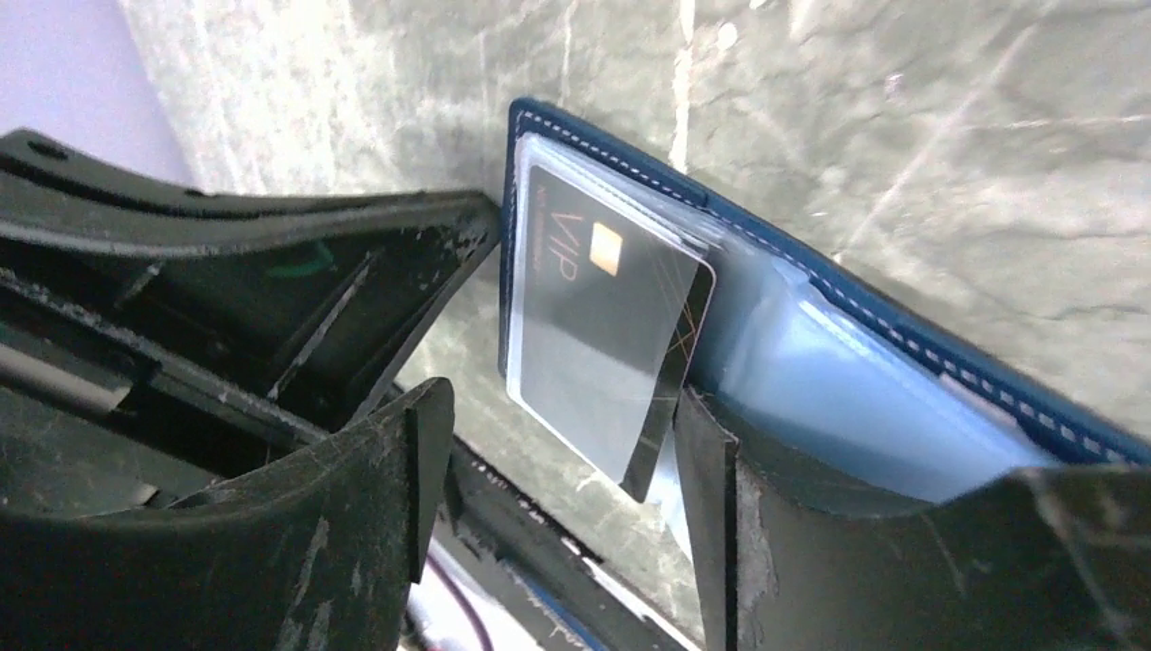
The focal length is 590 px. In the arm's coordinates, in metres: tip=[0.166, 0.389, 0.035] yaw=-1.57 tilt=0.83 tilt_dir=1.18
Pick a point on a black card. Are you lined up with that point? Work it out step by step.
Black card: at (597, 326)
Spot straight below the gripper: (603, 371)
Error right in the image: about -0.003 m
Error up in the image: about 0.013 m
Image right, in the arm's axes = (cos(yaw), sin(yaw)) = (cos(-1.57), sin(-1.57)) = (0.001, -1.000)
Image up, in the arm's axes = (-sin(yaw), cos(yaw)) = (1.000, 0.001)
Move = error right * image right + error up * image up = -0.003 * (0.001, -1.000) + 0.013 * (1.000, 0.001) = (0.013, 0.003) m
Goal = tip + move = (0.166, 0.389) + (0.013, 0.003) = (0.179, 0.392) m
Distance to move = sqrt(0.013^2 + 0.003^2) = 0.013 m
Lined up (within 0.02 m)? 0.013 < 0.02, so yes
